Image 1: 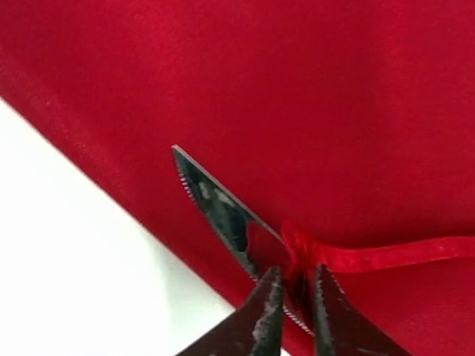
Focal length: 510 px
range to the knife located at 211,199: 16.6 cm.
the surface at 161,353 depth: 16.3 cm.
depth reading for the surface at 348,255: 17.1 cm.
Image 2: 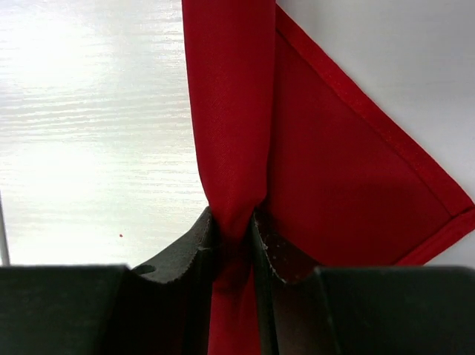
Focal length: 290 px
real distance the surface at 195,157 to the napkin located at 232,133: 4.1 cm.
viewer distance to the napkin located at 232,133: 12.3 cm.
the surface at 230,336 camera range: 14.9 cm.
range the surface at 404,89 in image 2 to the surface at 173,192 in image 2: 12.4 cm.
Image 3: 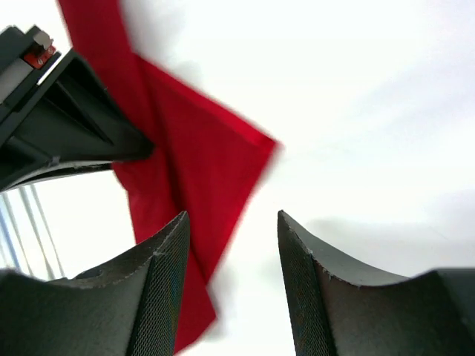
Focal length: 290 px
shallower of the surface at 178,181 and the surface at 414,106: The surface at 414,106.
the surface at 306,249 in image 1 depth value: 16.8 cm.
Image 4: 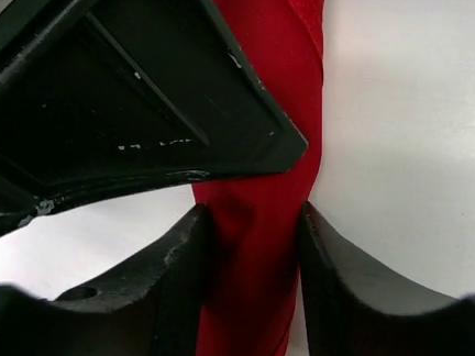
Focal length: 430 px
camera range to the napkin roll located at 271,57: 12.9 cm.
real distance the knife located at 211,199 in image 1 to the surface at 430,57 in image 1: 9.6 cm.
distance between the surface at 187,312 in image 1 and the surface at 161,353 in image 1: 1.5 cm.
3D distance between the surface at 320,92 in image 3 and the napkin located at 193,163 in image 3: 9.8 cm.
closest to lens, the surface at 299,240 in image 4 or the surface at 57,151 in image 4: The surface at 57,151 in image 4.
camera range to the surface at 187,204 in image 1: 16.5 cm.
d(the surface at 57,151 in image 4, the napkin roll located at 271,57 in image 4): 6.8 cm.
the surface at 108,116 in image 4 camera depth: 9.4 cm.
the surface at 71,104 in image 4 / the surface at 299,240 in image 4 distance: 8.6 cm.
